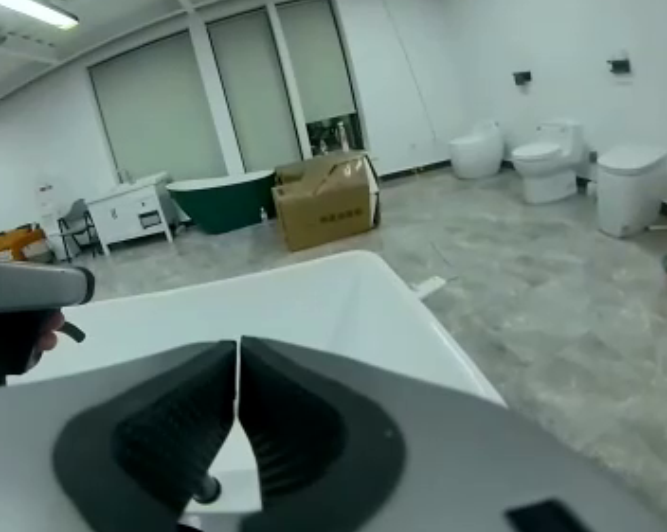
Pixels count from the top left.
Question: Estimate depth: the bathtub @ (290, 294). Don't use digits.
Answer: three feet

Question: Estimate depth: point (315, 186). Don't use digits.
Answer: seven feet

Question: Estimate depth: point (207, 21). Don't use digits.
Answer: eight feet

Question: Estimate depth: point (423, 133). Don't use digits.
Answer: twelve feet

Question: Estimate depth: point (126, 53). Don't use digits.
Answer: eight feet

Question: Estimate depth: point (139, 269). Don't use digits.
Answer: eight feet

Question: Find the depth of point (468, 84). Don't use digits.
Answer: eleven feet

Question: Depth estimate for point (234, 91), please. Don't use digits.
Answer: ten feet

